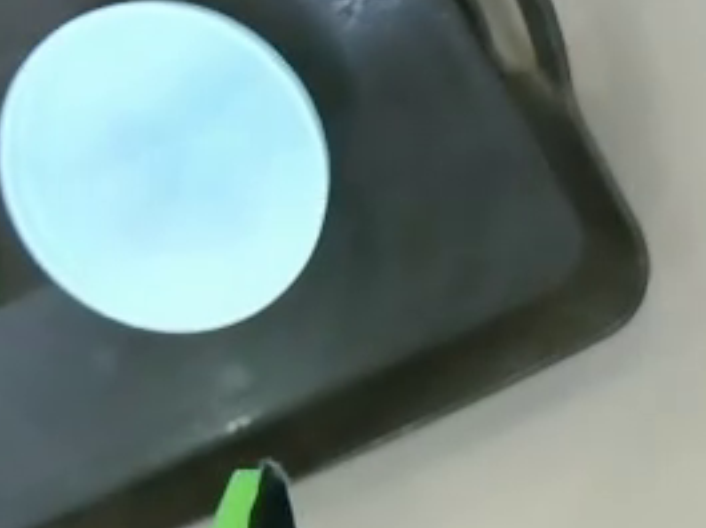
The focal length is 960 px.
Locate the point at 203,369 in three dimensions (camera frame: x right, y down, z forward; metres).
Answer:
(-0.065, 0.046, 0.413)

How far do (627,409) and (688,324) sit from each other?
0.05 metres

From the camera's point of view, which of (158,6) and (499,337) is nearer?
(158,6)

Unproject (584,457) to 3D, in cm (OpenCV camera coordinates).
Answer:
(10.1, 8.7, 41.5)

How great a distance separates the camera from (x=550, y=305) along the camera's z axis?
1.227 feet

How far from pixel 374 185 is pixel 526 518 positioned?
0.18 m

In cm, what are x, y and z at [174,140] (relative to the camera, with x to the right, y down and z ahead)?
(-6.0, -4.0, 31.8)

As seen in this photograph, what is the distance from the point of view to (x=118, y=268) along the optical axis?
13.30 inches

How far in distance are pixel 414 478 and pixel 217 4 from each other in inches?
8.79

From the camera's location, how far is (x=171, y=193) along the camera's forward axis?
1.073 feet

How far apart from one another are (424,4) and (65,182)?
14.2cm

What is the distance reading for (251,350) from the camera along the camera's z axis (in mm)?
406

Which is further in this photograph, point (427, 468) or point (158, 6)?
point (427, 468)

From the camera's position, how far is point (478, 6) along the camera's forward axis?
0.33 metres

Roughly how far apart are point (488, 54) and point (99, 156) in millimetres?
142

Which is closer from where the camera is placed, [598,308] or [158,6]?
[158,6]

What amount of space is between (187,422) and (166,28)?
195 mm

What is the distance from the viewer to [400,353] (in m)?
0.40

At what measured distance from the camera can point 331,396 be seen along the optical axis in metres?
0.41

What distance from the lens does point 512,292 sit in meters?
0.38

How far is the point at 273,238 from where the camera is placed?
323 millimetres
